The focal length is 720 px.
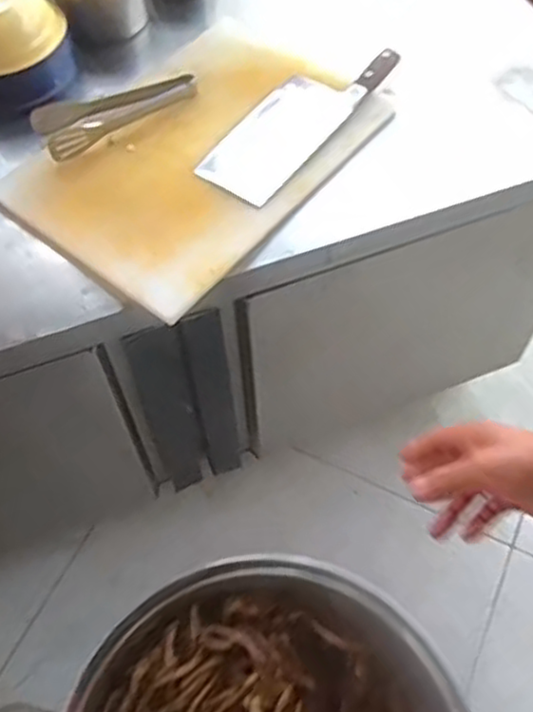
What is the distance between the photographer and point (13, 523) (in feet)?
4.663

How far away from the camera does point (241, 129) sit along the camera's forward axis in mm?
969

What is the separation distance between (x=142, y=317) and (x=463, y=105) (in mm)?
566

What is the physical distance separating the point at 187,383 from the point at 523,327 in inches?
24.43

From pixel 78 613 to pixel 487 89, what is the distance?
3.875 ft

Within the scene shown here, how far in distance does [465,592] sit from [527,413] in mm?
489

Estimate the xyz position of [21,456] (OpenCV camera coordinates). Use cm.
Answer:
(-47.0, 19.1, 139.8)

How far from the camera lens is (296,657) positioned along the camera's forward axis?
20.09 inches

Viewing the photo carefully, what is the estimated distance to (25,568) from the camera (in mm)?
1442

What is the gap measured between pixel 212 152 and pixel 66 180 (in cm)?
19.4

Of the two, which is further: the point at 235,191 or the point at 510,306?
the point at 510,306

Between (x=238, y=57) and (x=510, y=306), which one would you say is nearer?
(x=238, y=57)

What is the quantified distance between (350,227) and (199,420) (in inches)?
17.76

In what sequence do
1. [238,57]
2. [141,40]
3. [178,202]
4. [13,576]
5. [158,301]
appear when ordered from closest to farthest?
[158,301] < [178,202] < [238,57] < [141,40] < [13,576]

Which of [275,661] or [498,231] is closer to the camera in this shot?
[275,661]

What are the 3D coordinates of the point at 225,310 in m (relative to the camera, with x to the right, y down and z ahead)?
(-0.056, -0.063, 0.987)

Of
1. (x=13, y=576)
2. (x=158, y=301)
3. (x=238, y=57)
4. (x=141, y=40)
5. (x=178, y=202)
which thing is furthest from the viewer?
(x=13, y=576)

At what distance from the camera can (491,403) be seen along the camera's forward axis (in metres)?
1.737

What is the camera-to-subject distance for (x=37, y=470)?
141.1cm

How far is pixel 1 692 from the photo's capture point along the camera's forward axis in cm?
137.8

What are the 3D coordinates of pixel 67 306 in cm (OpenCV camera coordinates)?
(-23.9, -6.1, 87.1)

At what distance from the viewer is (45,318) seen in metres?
0.863

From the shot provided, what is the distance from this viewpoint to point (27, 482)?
4.624 feet
